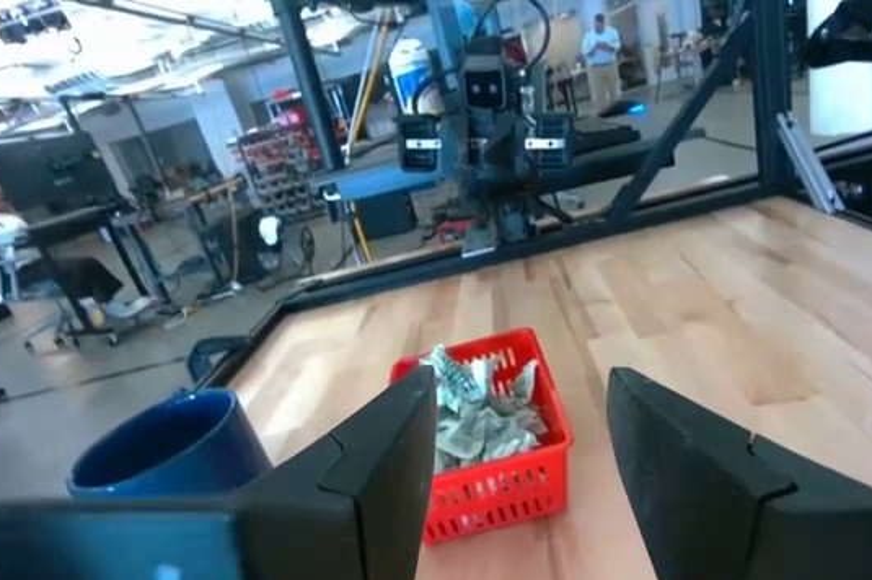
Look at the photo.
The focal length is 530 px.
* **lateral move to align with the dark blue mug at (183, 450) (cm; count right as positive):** -19.6
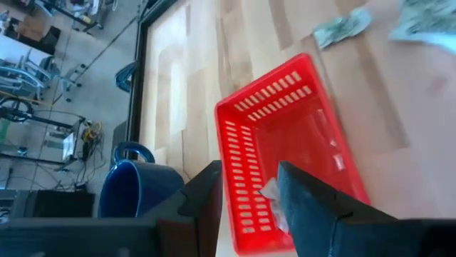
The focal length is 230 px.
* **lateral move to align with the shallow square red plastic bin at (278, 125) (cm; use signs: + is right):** 4.4
